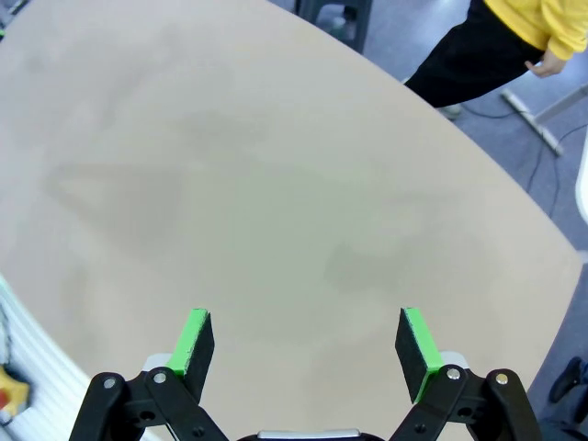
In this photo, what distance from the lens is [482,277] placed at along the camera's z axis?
40.1 cm

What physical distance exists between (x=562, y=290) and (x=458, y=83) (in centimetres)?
70.4

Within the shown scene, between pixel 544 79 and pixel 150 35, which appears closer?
pixel 150 35

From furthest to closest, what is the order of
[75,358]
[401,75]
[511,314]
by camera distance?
[401,75]
[511,314]
[75,358]

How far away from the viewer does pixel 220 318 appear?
372mm

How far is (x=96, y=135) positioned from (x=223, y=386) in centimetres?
36.8

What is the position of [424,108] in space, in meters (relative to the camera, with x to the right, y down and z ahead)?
(0.183, -0.165, 0.432)

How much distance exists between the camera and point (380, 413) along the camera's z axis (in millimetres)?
367

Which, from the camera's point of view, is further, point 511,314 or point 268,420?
point 511,314

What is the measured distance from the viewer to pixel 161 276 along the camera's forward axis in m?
0.374

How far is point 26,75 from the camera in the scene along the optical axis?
1.298 ft

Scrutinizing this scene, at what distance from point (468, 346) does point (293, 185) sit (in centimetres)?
31.4

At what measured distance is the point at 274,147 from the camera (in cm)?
40.5

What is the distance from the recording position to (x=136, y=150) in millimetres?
392

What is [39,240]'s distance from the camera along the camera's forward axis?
14.38 inches

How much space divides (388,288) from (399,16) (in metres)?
1.631

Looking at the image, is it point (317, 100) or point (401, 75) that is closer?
point (317, 100)

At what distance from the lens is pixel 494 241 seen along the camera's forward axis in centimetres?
41.1

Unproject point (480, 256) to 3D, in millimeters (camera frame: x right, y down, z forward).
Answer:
(250, 43, 405)

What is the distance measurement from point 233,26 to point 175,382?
19.11 inches

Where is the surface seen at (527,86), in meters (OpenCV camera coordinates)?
(1.326, -0.790, 1.466)

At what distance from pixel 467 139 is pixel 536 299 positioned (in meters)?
0.264

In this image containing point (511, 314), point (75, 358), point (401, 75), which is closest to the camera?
point (75, 358)
